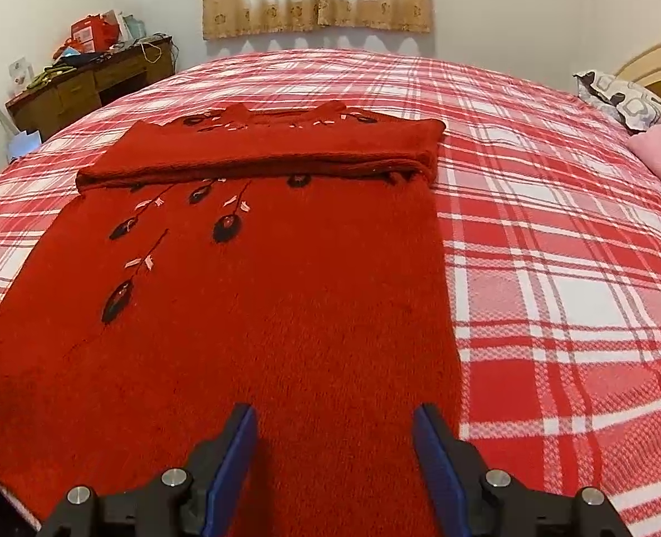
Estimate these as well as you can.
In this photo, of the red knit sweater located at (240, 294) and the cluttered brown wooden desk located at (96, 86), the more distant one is the cluttered brown wooden desk.
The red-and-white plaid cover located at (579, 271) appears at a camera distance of 0.179 meters.
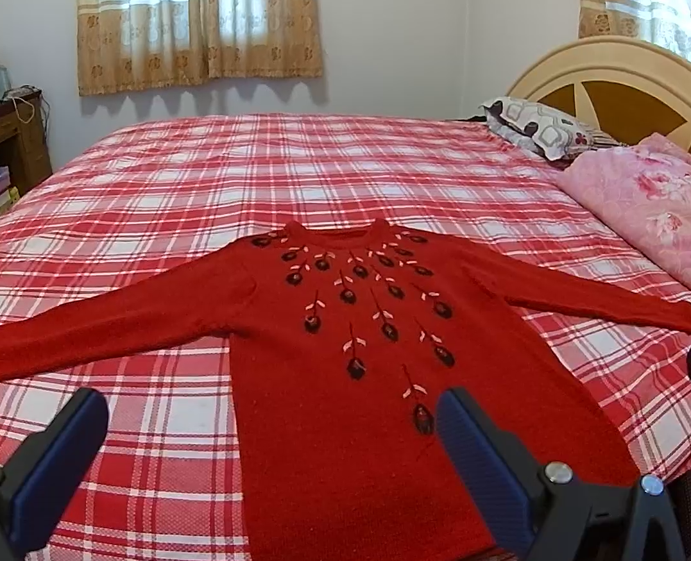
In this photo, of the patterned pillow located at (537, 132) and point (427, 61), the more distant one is point (427, 61).
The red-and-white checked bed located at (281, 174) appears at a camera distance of 0.846 meters.
